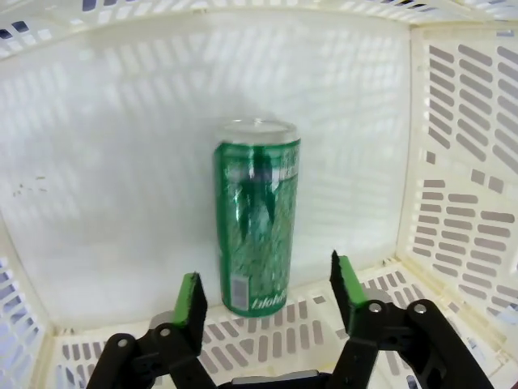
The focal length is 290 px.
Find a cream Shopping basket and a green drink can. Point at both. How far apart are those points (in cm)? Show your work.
Cream Shopping basket: pixel (122, 162), depth ≈ 18.7 cm
Green drink can: pixel (258, 227), depth ≈ 18.6 cm
Gap in the image plane ≈ 10.3 cm
Depth gap = 18.7 - 18.6 = 0.1 cm
Total distance = √(gap in the image plane² + depth gap²) = √(10.3² + 0.1²) = 10.3 cm
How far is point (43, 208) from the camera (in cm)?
18.0
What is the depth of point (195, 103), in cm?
18.7
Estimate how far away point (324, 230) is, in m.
0.25
